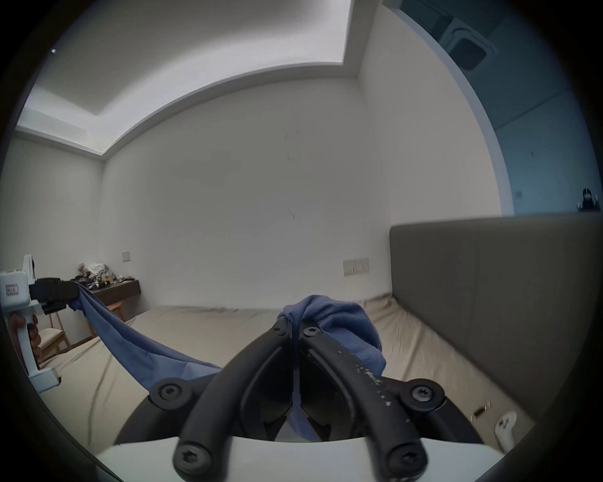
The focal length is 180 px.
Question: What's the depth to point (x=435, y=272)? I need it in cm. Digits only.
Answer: 60.5

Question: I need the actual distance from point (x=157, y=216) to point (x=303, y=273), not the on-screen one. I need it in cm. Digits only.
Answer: 134.0

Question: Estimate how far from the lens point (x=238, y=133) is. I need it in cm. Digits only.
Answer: 115.5

